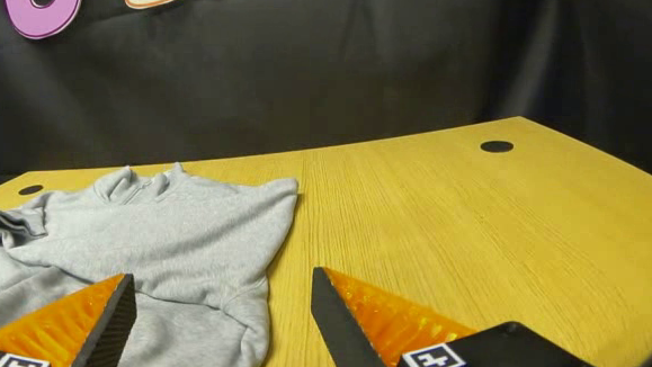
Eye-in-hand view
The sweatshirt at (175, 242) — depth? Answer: About 342 mm.
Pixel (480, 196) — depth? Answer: About 390 mm.
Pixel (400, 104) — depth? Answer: About 667 mm.
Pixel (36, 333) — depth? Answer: About 78 mm.
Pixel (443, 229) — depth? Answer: About 342 mm.
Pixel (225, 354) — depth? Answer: About 208 mm.
